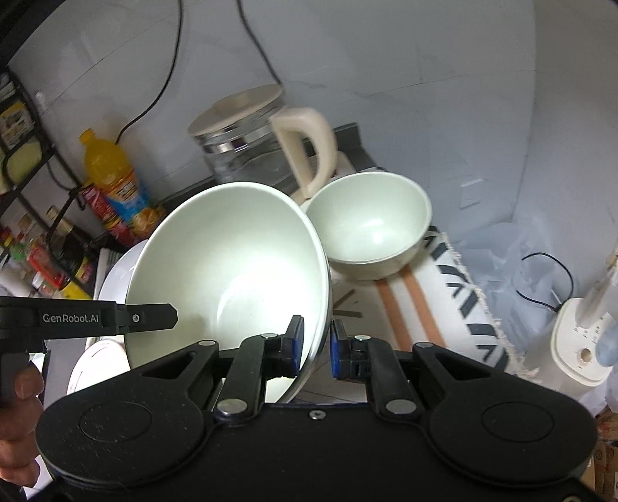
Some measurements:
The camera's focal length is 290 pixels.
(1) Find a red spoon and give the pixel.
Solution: not found
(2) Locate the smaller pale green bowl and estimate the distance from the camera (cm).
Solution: (369, 228), 40.3 centimetres
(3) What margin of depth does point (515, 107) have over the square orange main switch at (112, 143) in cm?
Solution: not in frame
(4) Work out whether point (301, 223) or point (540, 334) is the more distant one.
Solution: point (540, 334)
